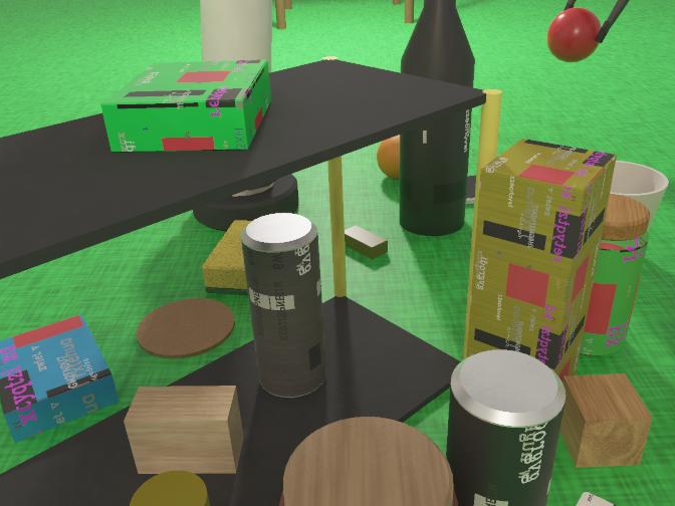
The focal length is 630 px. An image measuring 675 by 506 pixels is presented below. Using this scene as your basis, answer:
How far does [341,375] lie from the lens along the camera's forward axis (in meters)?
0.501

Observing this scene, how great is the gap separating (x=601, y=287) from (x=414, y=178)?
26.0cm

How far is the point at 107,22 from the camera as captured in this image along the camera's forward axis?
212.3 centimetres

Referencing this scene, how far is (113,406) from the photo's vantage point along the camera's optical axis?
1.607 ft

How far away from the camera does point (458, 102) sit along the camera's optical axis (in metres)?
0.379

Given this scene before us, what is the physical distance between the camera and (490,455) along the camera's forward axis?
0.291 metres

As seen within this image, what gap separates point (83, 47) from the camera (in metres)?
1.757

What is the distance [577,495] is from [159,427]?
0.879 ft

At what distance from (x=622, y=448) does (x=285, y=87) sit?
324 millimetres

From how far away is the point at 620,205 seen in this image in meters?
0.482

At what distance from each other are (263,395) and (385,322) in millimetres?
133

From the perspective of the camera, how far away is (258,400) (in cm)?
48.1

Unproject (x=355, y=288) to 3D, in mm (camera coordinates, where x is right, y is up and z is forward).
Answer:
(17, -35, 623)

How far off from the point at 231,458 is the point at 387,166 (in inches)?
19.79

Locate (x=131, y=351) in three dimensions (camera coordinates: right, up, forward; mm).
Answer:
(-179, -86, 549)

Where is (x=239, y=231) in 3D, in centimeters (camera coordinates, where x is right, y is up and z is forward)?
(-10.4, 2.3, 67.3)

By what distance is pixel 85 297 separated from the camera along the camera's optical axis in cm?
62.8
